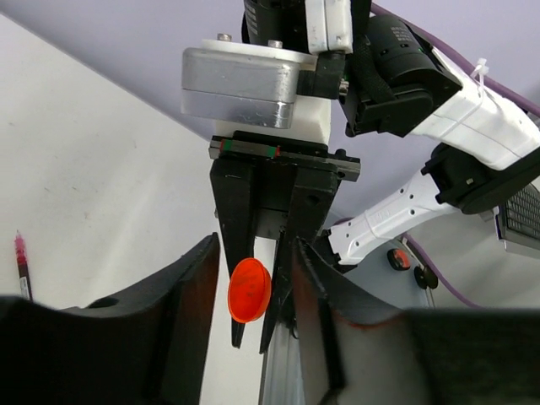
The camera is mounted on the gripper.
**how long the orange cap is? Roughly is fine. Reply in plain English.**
It measures roughly 27 mm.

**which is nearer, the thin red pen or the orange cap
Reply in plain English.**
It's the orange cap.

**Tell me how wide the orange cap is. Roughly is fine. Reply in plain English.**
Close to 18 mm.

